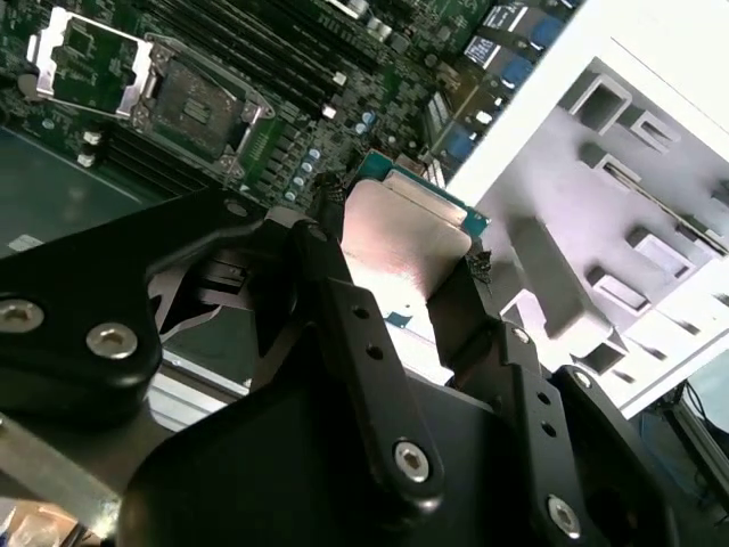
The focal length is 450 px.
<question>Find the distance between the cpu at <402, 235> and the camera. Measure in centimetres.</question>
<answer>14.1cm.</answer>
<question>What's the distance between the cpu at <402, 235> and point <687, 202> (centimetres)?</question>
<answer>34.2cm.</answer>
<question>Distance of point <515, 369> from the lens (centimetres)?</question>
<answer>9.8cm.</answer>
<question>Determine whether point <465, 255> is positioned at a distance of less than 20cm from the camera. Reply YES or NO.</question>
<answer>YES.</answer>
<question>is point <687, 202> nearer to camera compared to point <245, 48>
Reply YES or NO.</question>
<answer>NO.</answer>
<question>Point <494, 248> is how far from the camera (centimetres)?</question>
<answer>40.2cm.</answer>
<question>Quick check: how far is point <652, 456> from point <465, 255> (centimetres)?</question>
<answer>7.3cm.</answer>
